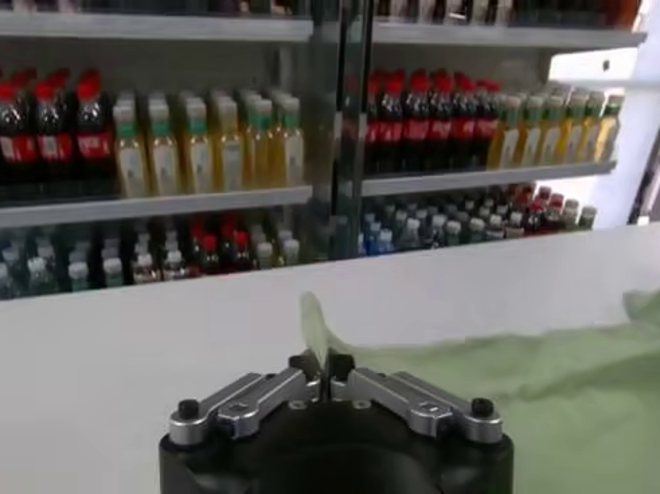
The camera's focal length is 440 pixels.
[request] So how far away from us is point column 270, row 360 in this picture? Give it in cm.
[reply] Approximately 37.3 centimetres.
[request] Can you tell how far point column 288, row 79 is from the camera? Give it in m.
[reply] Its depth is about 1.241 metres.
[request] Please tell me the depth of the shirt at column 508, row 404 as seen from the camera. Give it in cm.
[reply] 33.6 centimetres or so.
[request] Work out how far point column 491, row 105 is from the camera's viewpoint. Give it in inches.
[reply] Maybe 47.0 inches.
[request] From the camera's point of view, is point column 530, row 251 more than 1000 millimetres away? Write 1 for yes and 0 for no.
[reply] 0
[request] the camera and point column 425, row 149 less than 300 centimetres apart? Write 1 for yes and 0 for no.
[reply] 1
